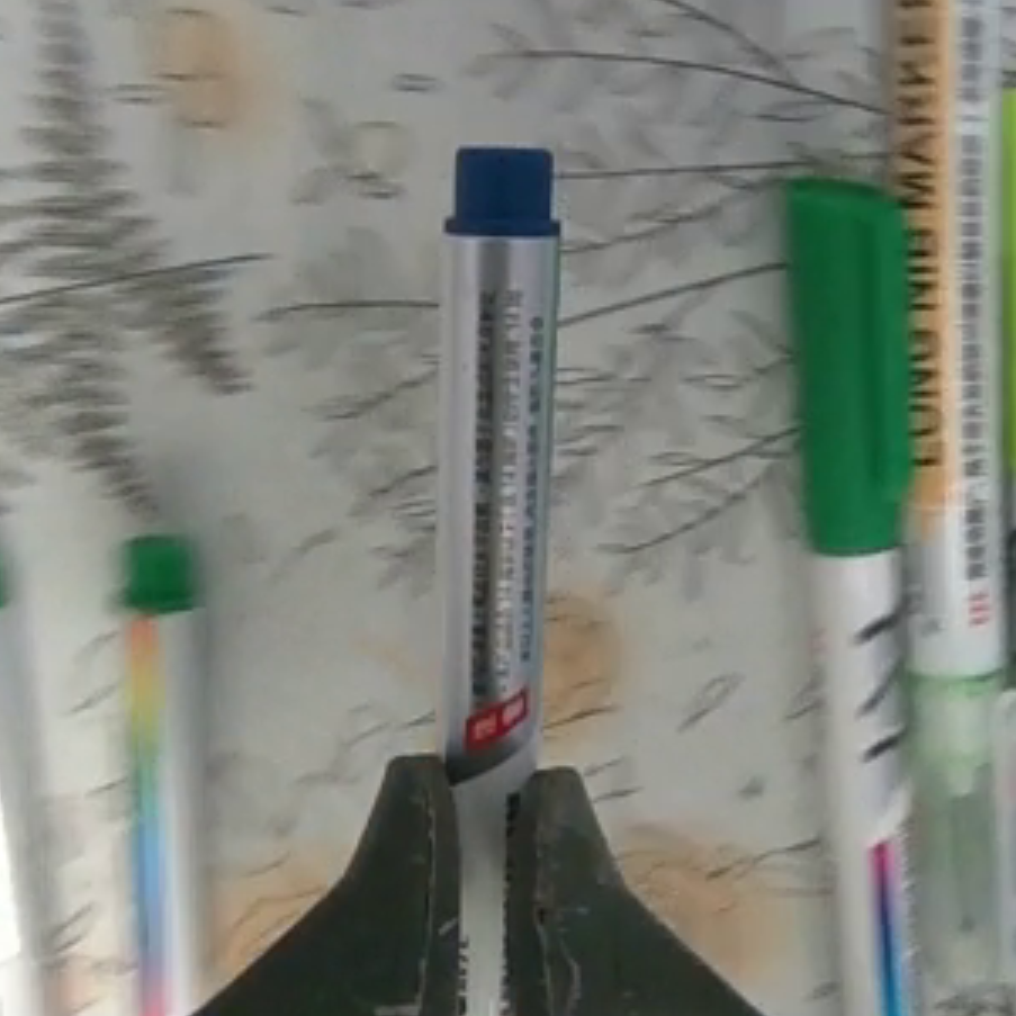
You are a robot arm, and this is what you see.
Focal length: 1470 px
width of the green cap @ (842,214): 0.012 meters
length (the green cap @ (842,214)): 0.041 meters
